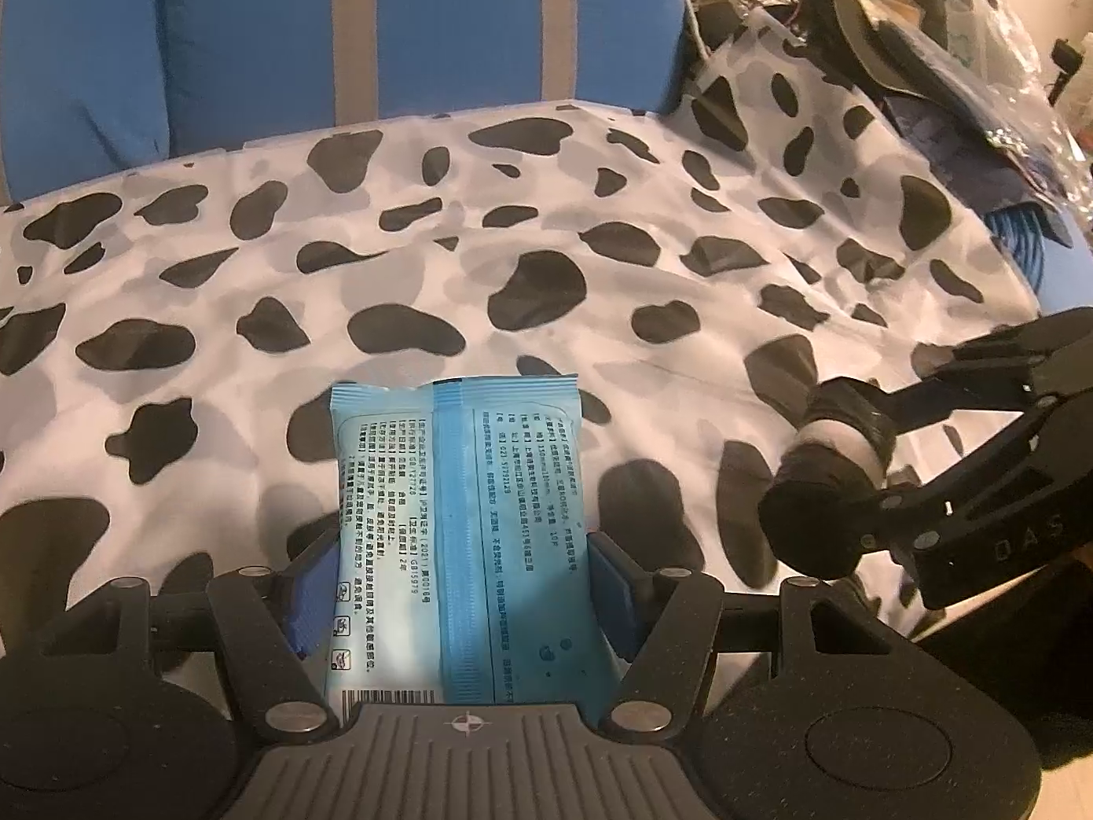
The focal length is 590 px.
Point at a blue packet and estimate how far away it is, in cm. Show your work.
Pixel: (464, 560)
Opposite edges: (341, 546), (586, 548)
Apparent size = √((586 − 341)² + (548 − 546)²) = 245 px
Physical size ≈ 6.1 cm
Depth = focal length × physical size ÷ apparent size = 590 × 6.1 ÷ 245 = 14.7 cm
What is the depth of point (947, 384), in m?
0.182
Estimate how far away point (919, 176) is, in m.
0.433
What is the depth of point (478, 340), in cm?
36.8
